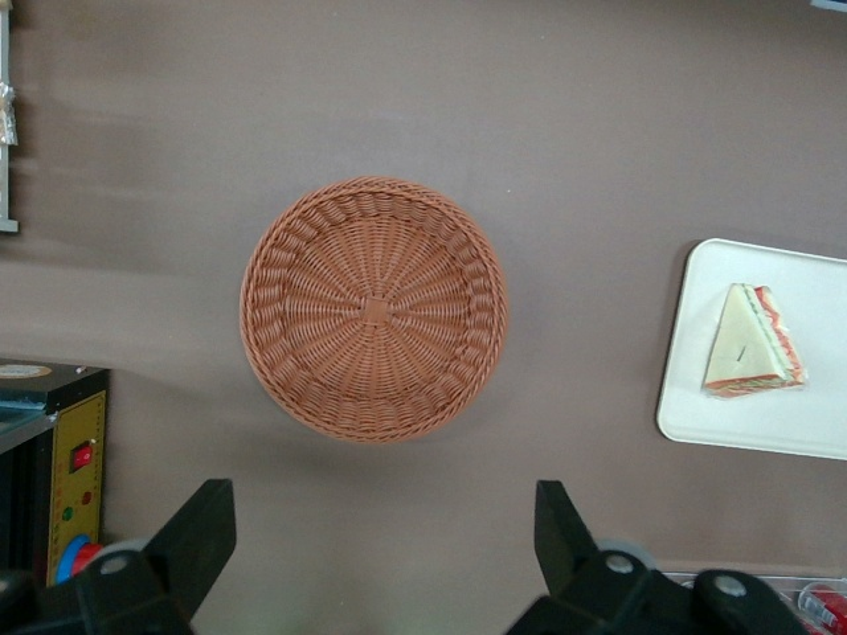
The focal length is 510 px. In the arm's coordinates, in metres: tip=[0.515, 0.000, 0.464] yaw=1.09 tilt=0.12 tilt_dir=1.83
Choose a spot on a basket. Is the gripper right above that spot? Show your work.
Basket: pixel (375, 307)
Where the gripper would land: (381, 336)
Error right in the picture ≈ -0.007 m
Error up in the picture ≈ 0.035 m
Picture right, in the arm's axes = (cos(yaw), sin(yaw)) = (cos(1.09), sin(1.09)) = (0.462, 0.887)
Picture up, in the arm's axes = (-sin(yaw), cos(yaw)) = (-0.887, 0.462)
Move = error right × picture right + error up × picture up = -0.007 × (0.462, 0.887) + 0.035 × (-0.887, 0.462) = (-0.034, 0.010) m
New position = tip + move = (0.515, 0.000) + (-0.034, 0.010) = (0.481, 0.010) m
Length of the move = √((-0.034)² + 0.010²) = 0.035 m
Lined up (within 0.02 m)? 0.035 ≥ 0.02, so no
